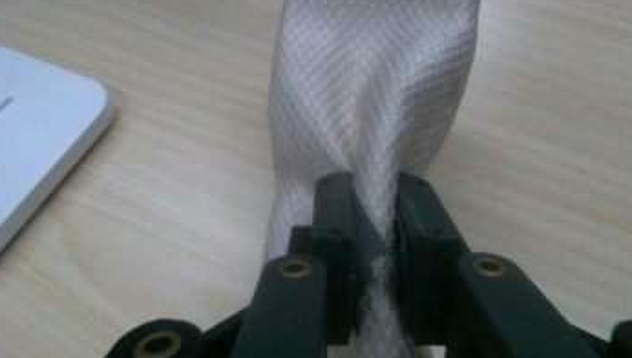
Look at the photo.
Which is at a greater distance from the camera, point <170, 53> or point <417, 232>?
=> Point <170, 53>
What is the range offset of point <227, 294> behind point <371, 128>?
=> 4.3 centimetres
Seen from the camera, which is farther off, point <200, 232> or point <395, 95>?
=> Point <200, 232>
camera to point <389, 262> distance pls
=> 8.6 centimetres
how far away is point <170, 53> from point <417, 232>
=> 18.5 centimetres
